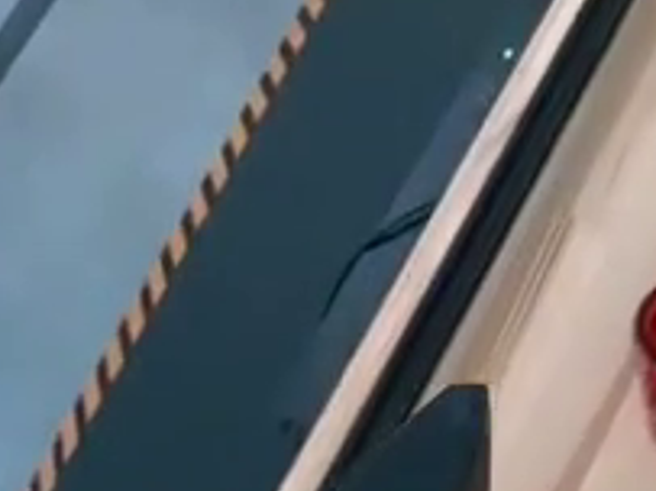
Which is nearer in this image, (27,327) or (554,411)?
(554,411)

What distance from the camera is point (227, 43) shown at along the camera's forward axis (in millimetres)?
1791

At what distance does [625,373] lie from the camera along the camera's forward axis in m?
0.51

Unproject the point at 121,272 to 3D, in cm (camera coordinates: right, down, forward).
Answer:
(-31.2, 4.3, 170.5)

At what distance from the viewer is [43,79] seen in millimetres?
1914

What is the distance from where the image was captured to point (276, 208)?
161.9 centimetres

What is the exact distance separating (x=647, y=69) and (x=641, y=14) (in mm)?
37

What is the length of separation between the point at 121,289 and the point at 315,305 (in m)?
0.34

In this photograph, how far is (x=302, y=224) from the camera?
159.1cm

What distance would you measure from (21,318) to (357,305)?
35.71 inches

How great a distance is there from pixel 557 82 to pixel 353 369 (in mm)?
195

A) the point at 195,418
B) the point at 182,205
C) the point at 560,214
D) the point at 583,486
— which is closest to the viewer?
the point at 583,486

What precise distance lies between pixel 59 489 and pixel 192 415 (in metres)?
0.22

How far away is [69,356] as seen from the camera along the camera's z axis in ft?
5.52

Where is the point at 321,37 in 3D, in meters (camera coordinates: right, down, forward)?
(-0.004, -0.333, 1.702)

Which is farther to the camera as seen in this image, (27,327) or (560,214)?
(27,327)

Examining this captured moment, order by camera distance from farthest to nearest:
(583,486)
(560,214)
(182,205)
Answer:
(182,205) → (560,214) → (583,486)

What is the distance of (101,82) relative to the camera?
6.110 ft

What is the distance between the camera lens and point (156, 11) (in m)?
1.88

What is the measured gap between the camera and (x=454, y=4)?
1626 mm

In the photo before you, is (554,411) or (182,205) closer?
(554,411)

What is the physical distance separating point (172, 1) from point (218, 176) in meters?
0.38

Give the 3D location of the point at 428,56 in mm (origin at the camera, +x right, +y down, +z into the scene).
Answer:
(158, -290, 1609)
